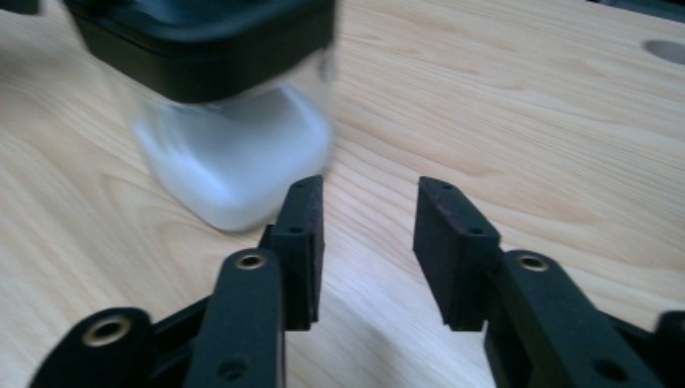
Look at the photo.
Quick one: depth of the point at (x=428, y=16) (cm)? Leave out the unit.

32.5

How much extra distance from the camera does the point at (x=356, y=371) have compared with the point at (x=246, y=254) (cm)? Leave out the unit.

4.4

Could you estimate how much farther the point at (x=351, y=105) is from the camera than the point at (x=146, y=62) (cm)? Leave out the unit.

12.8

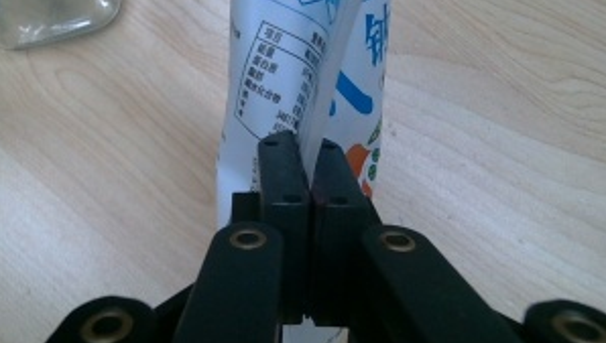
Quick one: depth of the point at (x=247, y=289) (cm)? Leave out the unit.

6.2

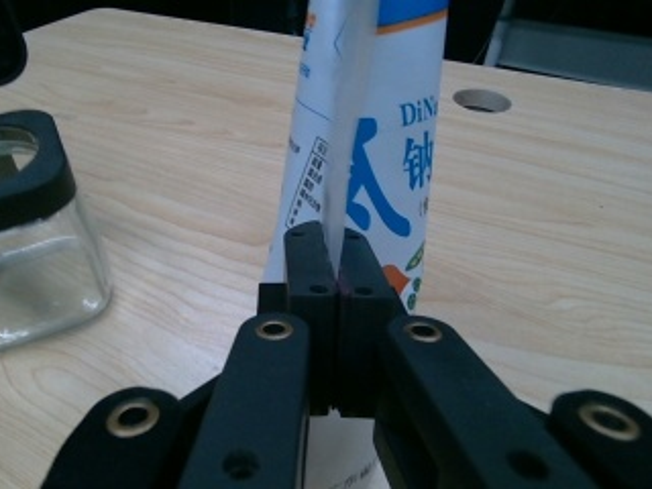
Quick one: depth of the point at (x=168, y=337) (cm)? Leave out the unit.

20.4

